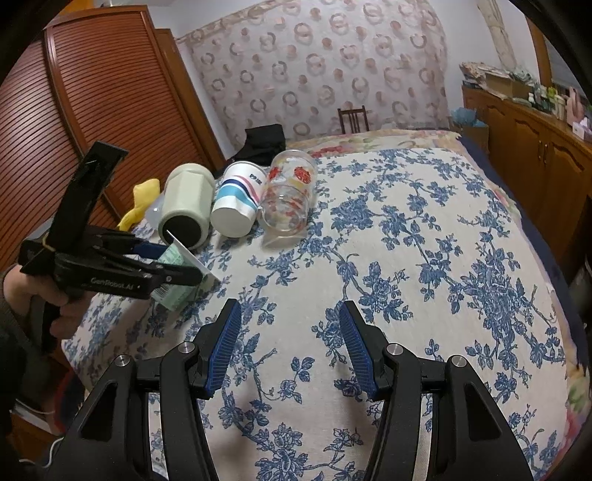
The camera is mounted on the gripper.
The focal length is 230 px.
In terms of distance to the camera, between point (101, 288) and point (197, 202) the larger belongs to point (197, 202).
From the lens, point (414, 327) is about 133 millimetres away.
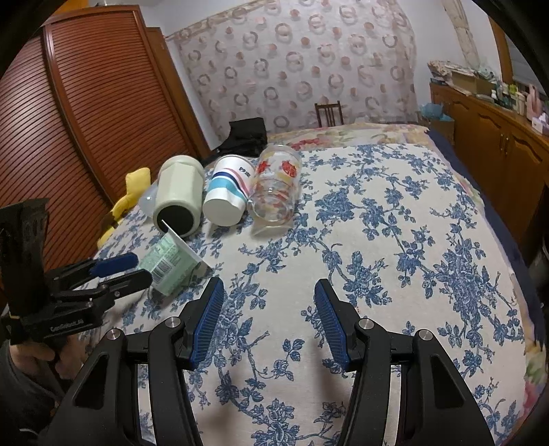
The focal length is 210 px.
In terms of distance to the camera, between point (189, 118) and point (164, 171) the larger belongs to point (189, 118).
From the lens, point (171, 135) is about 1129 millimetres away.
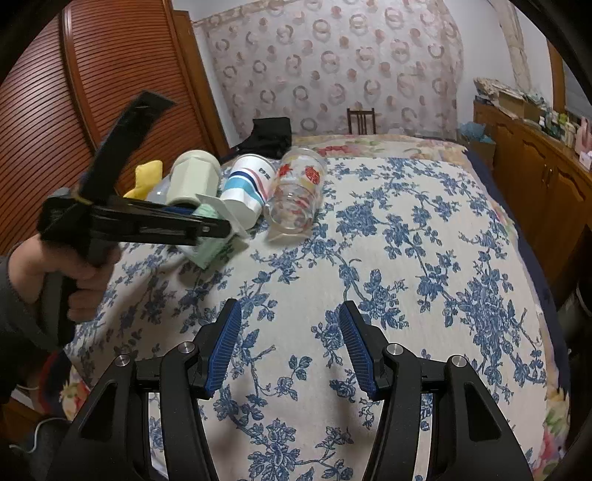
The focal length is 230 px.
In terms of distance to the camera, between point (235, 88) and point (266, 426) the larger belongs to point (235, 88).
From the lens, point (265, 56) is about 1500 millimetres away.
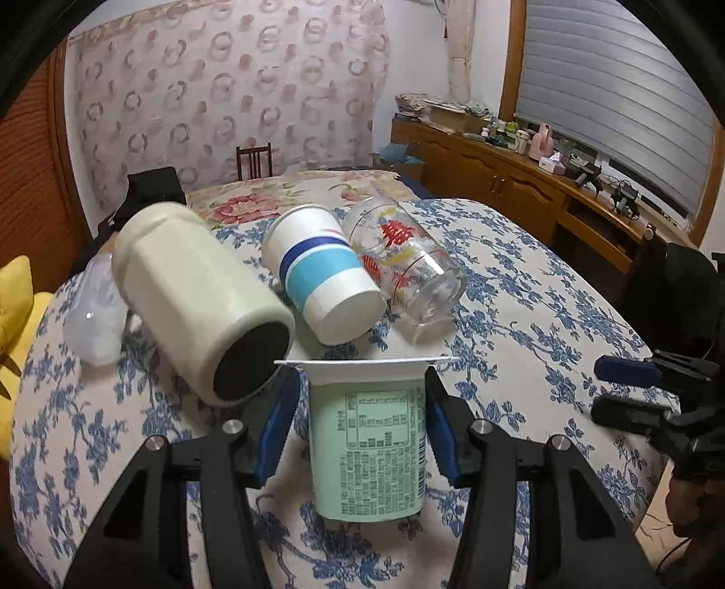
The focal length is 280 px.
In terms of distance to the camera, between point (330, 428) and point (240, 127) the larger belongs to point (240, 127).
From the lens, point (530, 432) is about 143 millimetres away.
